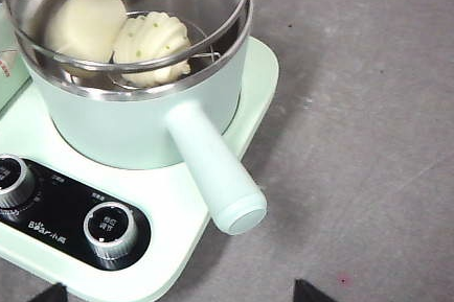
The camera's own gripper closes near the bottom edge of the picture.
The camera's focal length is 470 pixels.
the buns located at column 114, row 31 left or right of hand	left
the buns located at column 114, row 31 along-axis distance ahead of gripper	9.6 in
